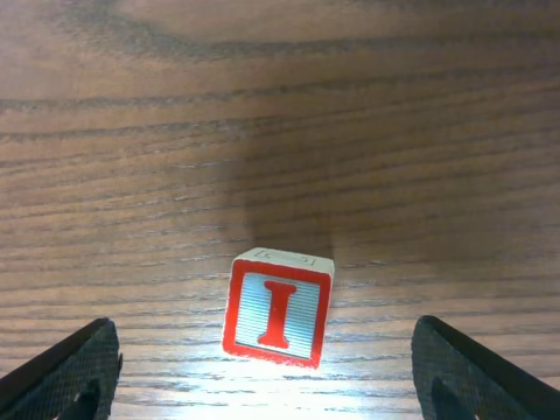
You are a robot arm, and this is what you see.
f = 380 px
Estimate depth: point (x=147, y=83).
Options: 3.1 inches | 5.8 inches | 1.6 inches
5.8 inches
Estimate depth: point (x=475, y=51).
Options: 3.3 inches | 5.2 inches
5.2 inches
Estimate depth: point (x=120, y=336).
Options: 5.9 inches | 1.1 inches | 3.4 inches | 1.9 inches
5.9 inches
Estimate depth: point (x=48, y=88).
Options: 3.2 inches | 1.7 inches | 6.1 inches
6.1 inches
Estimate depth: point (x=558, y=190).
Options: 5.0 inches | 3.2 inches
5.0 inches
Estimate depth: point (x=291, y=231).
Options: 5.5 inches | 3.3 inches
5.5 inches
